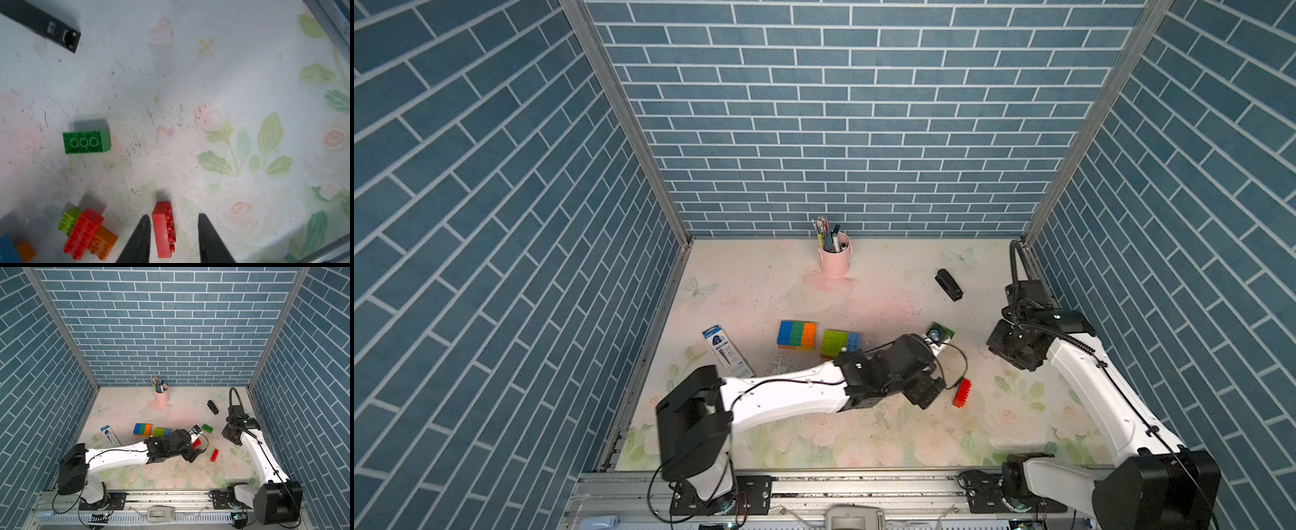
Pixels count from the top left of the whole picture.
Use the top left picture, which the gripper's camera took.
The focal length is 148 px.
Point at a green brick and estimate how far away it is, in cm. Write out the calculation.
Pixel: (86, 142)
Endpoints: (63, 143), (110, 140)
Size in pixels = √((110 − 63)² + (143 − 140)²) = 47 px
Physical size ≈ 7.3 cm
Depth = focal length × physical size ÷ size in pixels = 148 × 7.3 ÷ 47 = 23.0 cm
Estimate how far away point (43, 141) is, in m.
0.262
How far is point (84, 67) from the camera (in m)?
0.236
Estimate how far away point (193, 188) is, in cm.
23.0
